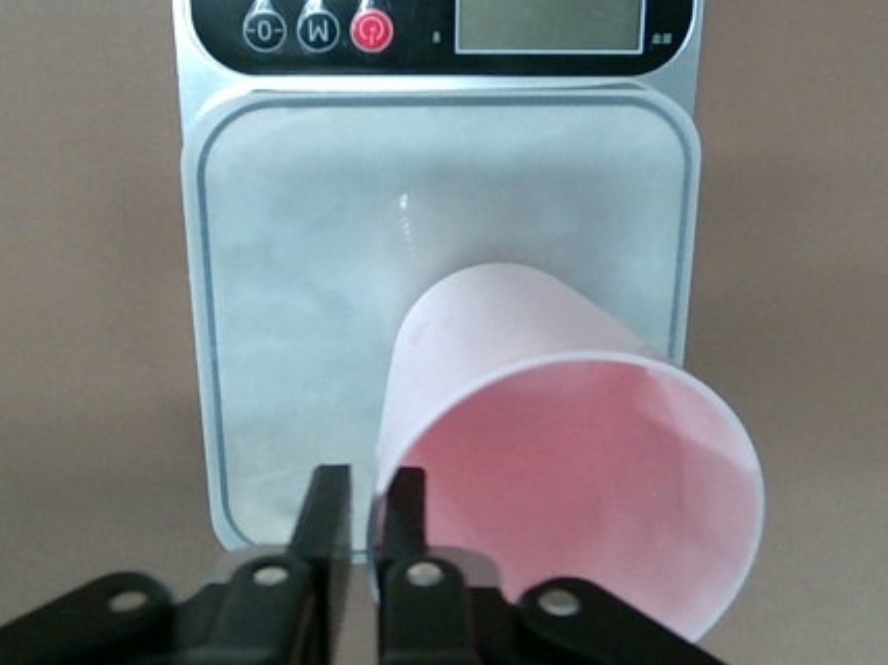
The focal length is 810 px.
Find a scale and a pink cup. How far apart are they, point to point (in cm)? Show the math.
Scale: at (437, 77), depth ≈ 23.0 cm
Pink cup: at (575, 454), depth ≈ 22.2 cm
Difference across the image ≈ 11.2 cm
Depth difference = 23.0 - 22.2 = 0.8 cm
Distance = sqrt(difference across the image^2 + depth difference^2) = sqrt(11.2^2 + 0.8^2) = 11.2 cm
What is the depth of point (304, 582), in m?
0.117
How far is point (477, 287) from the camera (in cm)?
20.9
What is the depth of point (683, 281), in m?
0.240
